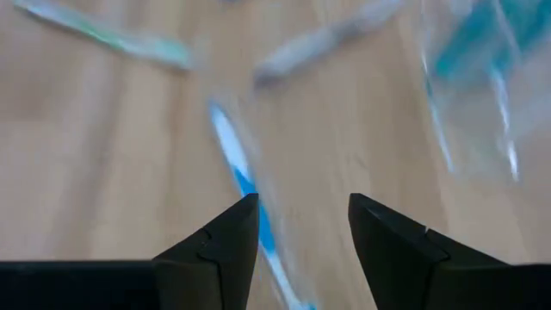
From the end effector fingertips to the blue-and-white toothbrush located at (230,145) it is 11cm.
